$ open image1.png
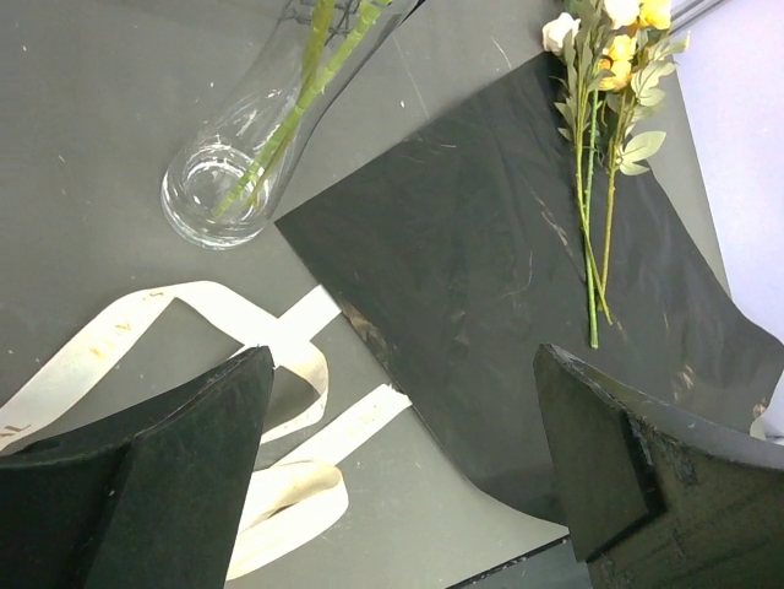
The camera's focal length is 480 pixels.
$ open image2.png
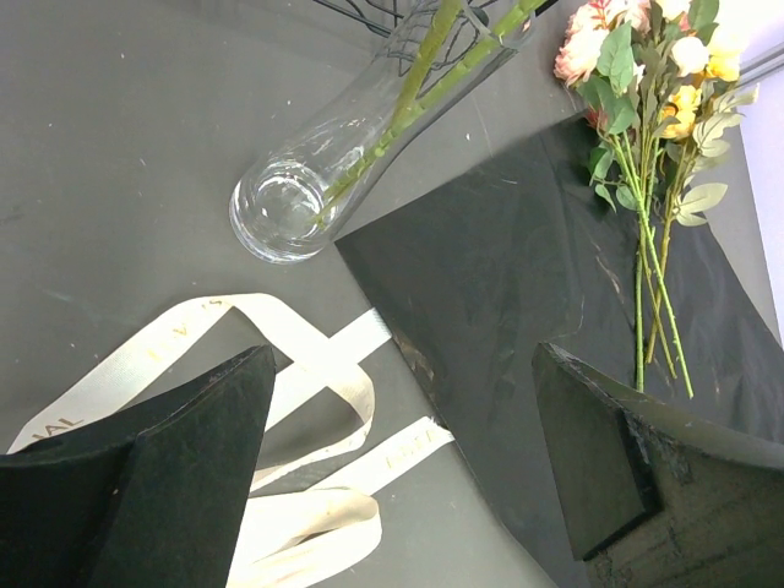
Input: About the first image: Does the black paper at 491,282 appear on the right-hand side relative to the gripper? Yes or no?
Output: Yes.
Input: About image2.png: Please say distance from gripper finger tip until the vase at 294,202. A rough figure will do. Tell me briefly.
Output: I estimate 0.19m.
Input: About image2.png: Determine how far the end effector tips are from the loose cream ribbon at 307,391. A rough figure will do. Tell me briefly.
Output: The gap is 0.17m.
